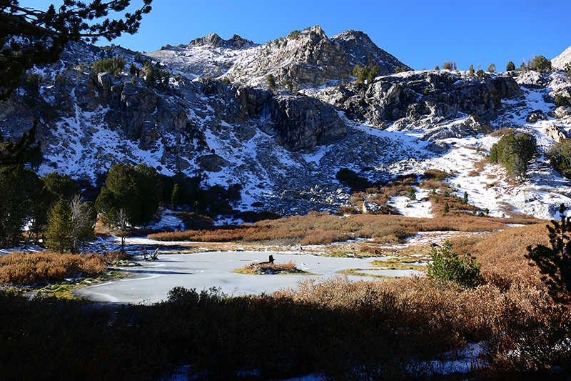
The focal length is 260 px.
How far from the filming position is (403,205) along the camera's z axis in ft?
143

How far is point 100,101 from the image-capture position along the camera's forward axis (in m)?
63.8

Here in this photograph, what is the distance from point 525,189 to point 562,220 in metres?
47.0

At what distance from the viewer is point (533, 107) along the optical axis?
65500 millimetres

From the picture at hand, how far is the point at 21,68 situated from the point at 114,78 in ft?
253

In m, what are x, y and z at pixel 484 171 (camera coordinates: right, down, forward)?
(37.71, -3.64, 49.06)

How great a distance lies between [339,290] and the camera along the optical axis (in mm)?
6219

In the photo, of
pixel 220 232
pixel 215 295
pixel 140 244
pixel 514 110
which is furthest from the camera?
pixel 514 110

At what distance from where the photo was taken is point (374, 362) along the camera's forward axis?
3.37m

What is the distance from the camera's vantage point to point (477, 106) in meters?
70.7

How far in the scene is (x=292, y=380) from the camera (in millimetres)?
3727

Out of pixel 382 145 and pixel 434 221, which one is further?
pixel 382 145

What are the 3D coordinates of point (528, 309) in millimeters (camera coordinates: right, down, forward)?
(4217, 2056, 4504)

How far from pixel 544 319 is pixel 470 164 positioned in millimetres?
59678

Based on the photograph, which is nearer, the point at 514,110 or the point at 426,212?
the point at 426,212

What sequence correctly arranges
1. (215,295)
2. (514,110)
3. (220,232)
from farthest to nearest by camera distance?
(514,110)
(220,232)
(215,295)

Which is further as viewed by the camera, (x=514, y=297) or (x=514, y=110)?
(x=514, y=110)

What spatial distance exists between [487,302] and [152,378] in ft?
19.3

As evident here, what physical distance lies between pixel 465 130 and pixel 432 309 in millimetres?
75119

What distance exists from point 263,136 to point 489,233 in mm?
57889

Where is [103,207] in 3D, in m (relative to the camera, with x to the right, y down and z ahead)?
(-22.45, 2.11, 31.95)

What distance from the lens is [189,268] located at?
14.9 metres

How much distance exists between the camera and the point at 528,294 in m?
5.31
